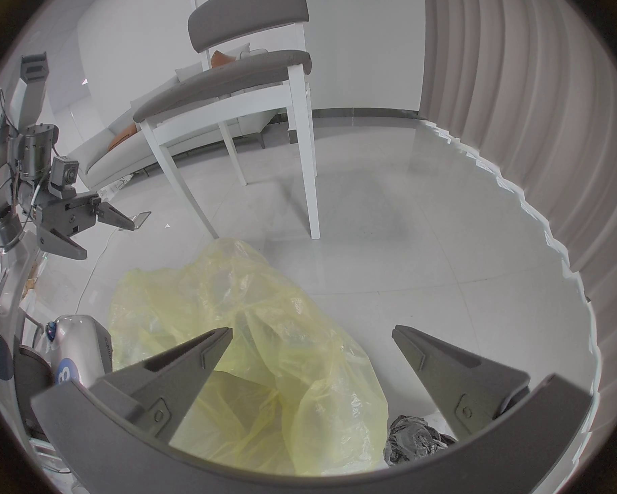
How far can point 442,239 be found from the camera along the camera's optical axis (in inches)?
18.01

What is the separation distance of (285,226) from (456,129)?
4.957 ft

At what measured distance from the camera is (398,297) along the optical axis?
0.377 m

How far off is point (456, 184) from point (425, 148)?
0.441 m

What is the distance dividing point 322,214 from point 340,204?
0.265ft

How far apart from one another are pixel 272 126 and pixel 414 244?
167.4 cm

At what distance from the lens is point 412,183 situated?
652 mm

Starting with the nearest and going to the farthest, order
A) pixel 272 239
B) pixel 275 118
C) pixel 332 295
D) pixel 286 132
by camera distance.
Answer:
pixel 332 295 < pixel 272 239 < pixel 286 132 < pixel 275 118

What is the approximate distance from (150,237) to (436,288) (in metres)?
1.103

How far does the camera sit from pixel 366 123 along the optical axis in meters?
1.272

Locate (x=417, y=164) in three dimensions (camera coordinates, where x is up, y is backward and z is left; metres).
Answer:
(0.428, -0.762, -0.563)

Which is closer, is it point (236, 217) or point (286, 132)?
point (236, 217)

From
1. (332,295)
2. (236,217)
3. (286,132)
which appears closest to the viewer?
(332,295)

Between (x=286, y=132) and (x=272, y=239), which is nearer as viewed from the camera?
(x=272, y=239)

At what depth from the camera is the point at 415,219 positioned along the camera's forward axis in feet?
1.713

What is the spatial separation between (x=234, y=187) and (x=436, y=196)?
2.966 feet

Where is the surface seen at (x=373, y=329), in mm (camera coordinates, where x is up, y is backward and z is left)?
(-178, -342, -140)

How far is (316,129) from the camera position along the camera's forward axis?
4.042ft

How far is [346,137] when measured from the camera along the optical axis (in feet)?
3.450

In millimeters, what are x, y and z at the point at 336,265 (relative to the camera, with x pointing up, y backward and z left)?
(-49, -455, -72)

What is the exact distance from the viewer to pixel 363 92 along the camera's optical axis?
49.32 inches

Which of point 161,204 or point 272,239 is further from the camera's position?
point 161,204

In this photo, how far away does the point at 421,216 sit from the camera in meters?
0.528
